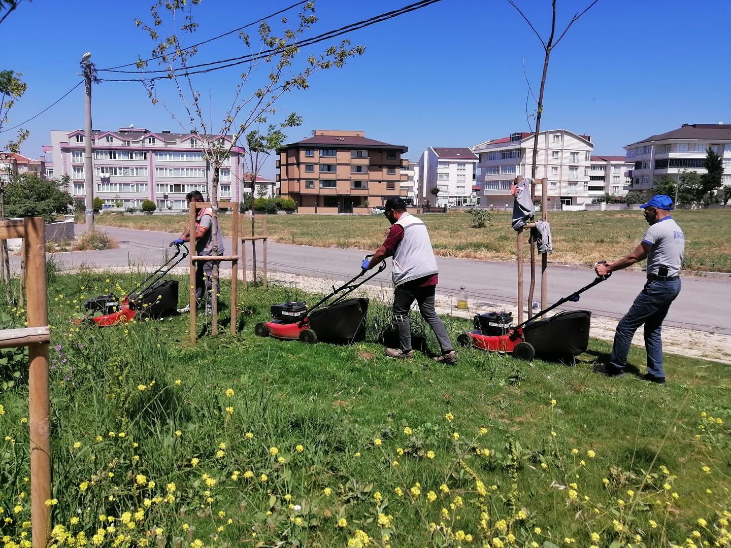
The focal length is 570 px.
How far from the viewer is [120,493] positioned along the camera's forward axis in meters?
3.14

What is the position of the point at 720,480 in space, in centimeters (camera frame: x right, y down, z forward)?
(231, 135, 373)

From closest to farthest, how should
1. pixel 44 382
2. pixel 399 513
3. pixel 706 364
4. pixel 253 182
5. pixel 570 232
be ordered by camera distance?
pixel 44 382
pixel 399 513
pixel 706 364
pixel 253 182
pixel 570 232

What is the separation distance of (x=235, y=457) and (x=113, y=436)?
2.53 ft

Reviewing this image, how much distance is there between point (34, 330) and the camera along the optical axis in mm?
2494

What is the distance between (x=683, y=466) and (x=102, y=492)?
3.74 m

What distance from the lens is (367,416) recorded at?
459 cm

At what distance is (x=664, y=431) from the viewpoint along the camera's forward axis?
14.8ft

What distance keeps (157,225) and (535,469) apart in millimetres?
39521

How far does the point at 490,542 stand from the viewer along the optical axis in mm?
2955

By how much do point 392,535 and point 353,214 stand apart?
74896 mm

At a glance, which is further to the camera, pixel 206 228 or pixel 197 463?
pixel 206 228

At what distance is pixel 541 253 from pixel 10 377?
570 cm

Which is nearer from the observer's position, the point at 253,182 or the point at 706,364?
the point at 706,364

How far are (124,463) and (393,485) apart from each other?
5.29 ft

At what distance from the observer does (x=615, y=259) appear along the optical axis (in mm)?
18172

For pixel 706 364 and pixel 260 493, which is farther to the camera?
pixel 706 364

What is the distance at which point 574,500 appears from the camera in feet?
10.8

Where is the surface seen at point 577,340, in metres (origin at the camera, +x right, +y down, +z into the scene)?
(2.29, 0.72, 6.18)

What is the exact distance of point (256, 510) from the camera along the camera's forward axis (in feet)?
10.4

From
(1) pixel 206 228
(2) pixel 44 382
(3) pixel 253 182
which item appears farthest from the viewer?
(3) pixel 253 182

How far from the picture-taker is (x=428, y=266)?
240 inches

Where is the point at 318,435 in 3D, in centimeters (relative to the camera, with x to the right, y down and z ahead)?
(-33, 111, 395)
